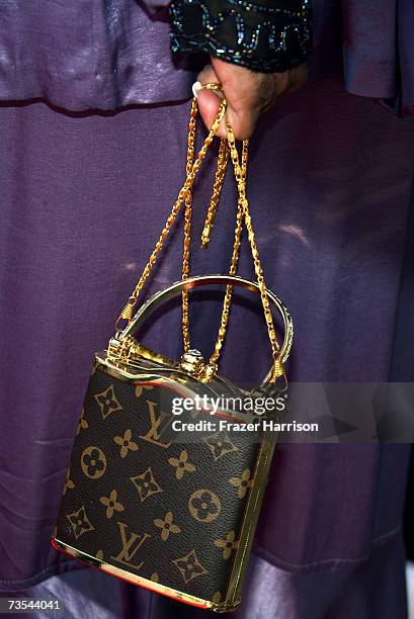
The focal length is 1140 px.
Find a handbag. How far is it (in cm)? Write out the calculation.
Location: (161, 464)
Edge pixels: (153, 590), (218, 88)
Apparent span = sqrt((218 - 153)^2 + (590 - 88)^2) = 506 px
Physical span: about 40.0 cm
Distance from the camera = focal length * physical span / apparent span = 1140 * 40.0 / 506 = 90.1 cm
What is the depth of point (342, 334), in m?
1.048
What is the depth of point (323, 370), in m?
1.046
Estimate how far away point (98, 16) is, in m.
0.869
